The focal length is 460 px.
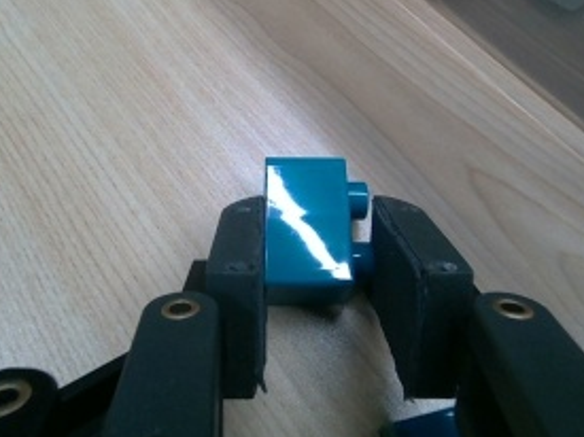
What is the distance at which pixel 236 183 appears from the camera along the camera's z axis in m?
0.124

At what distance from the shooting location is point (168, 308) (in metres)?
0.068

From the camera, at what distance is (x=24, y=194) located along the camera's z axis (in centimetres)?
12.2

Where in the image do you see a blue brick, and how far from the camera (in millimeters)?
[306,225], 89 millimeters

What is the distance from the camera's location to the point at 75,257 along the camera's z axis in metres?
0.114

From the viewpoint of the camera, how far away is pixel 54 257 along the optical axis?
114 mm

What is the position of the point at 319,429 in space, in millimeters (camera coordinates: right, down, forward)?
(6, 44, 97)

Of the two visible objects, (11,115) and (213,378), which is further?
(11,115)

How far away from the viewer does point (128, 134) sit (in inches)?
5.14

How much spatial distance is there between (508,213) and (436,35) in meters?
0.066

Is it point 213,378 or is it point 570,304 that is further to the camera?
point 570,304

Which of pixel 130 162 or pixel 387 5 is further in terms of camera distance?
pixel 387 5

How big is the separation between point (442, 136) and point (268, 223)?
0.067m

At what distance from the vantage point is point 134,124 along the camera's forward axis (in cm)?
13.2

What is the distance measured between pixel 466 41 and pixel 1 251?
0.489 feet

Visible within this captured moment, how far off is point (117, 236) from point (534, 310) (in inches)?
3.68

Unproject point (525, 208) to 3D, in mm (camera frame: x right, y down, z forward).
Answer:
(61, -3, 121)

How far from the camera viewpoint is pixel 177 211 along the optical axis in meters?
0.120
